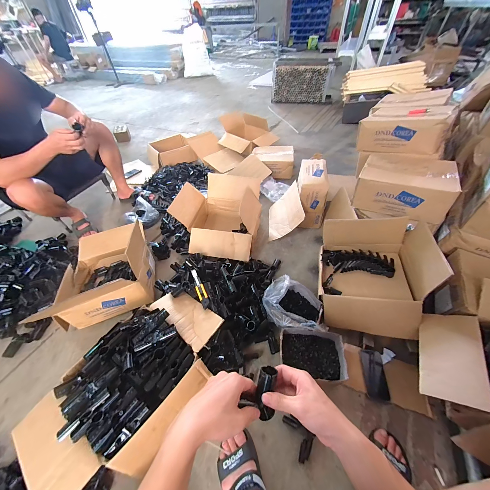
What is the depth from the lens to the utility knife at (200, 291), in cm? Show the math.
Opposite edges: (192, 269), (208, 307)
True span across the line of sight ~ 16.6 cm
Span in the image = sqrt((208 - 192)**2 + (307 - 269)**2) = 41 px
Focal length ~ 210 px
Distance from the camera = focal length * true span / span in the image = 210 * 16.6 / 41 = 85.0 cm
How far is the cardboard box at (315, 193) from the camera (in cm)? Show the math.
Opposite edges: (312, 158), (312, 228)
True span across the line of sight ~ 41.6 cm
Span in the image = 228 - 158 = 70 px
Distance from the camera = focal length * true span / span in the image = 210 * 41.6 / 70 = 124.8 cm
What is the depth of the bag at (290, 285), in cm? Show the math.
Opposite edges: (262, 303), (321, 303)
True span across the line of sight ~ 23.4 cm
Span in the image = 321 - 262 = 59 px
Distance from the camera = focal length * true span / span in the image = 210 * 23.4 / 59 = 83.3 cm
